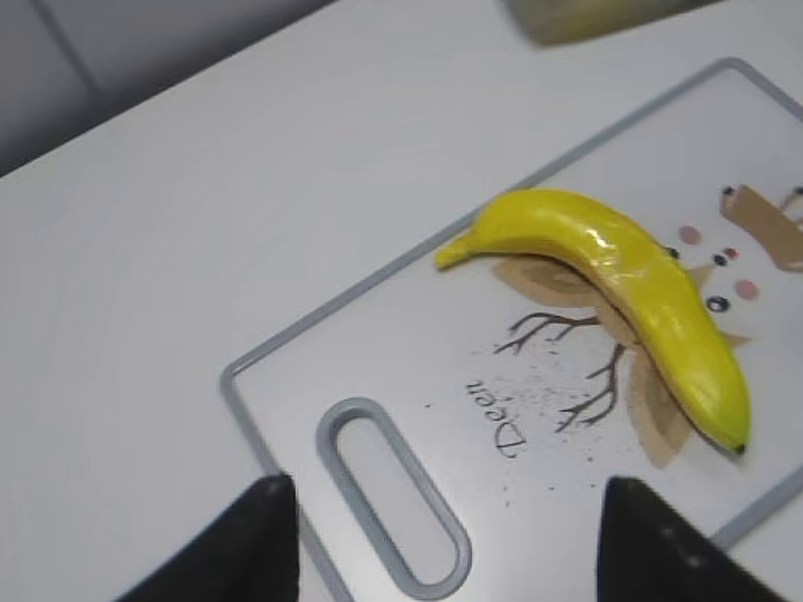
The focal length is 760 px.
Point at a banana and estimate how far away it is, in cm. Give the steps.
Pixel: (562, 225)
Endpoints: (482, 211), (743, 376)
Span in the image = √((743 − 482)² + (376 − 211)²) = 309 px
True span ≈ 15.9 cm
Distance from the camera = focal length × true span ÷ span in the image = 760 × 15.9 ÷ 309 = 39.1 cm
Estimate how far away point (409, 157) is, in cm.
47.7
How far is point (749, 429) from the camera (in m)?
0.371
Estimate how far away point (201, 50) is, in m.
0.552
